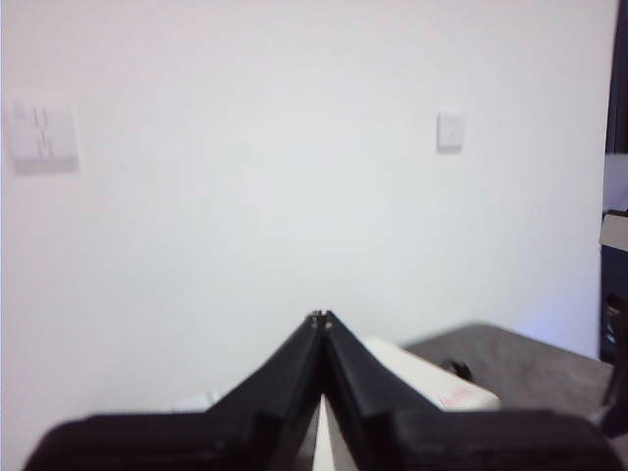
Q1. Find the distance between the spot at pixel (587, 297) and the camera. (Unit: cm) Round it.
A1. 151 centimeters

Q2. Could you estimate how far the spot at pixel (175, 374) is from the camera? (Unit: cm) Round it.
A2. 81 centimeters

Q3. What's the camera's distance to the spot at pixel (77, 256)? (Unit: cm) Round it.
A3. 70 centimeters

Q4. Checking: how far is the spot at pixel (349, 41) from my camera right now? (Unit: cm) Round it.
A4. 89 centimeters

Q5. the camera and the spot at pixel (367, 318) more than 70 centimeters apart? True or false?
A5. true

Q6. Please report the distance between the lens and the spot at pixel (510, 23). (Unit: cm) Round it.
A6. 110 centimeters

Q7. Say the depth of the spot at pixel (594, 293). (Unit: cm) Round it.
A7. 153 centimeters

Q8. Give me the direct distance from the spot at pixel (587, 297) to the spot at pixel (175, 374). (Unit: cm) Round it.
A8. 136 centimeters

